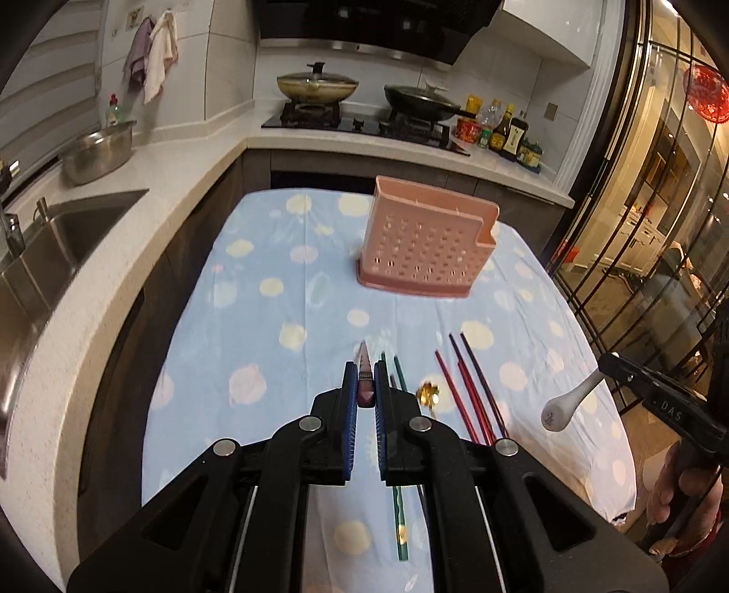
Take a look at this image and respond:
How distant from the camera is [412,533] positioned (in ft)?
0.628

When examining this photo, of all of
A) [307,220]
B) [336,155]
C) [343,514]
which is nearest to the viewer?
[343,514]

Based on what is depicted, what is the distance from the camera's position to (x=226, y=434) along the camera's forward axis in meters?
0.229

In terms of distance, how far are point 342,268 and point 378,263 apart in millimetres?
68

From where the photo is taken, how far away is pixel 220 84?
64.9cm

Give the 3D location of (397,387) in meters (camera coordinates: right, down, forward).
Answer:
(0.037, 0.103, 0.306)

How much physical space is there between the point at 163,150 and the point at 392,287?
77.5 centimetres

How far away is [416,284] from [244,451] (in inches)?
14.41

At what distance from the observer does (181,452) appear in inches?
7.91

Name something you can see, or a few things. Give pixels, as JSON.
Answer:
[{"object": "extractor hood", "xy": [373, 23]}, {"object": "gas hob", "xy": [364, 120]}, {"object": "steel sink", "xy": [69, 236]}]

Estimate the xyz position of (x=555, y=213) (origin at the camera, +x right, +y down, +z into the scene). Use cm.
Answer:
(85.1, -37.0, 100.4)

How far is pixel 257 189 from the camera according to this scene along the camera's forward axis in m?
0.845

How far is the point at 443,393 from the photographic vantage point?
310mm

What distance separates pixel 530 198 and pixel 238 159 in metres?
1.077

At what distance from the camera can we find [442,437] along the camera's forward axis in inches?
2.65

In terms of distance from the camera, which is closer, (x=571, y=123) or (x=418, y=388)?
(x=418, y=388)

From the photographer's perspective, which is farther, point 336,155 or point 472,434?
point 336,155

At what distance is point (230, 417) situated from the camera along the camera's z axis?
0.242 metres
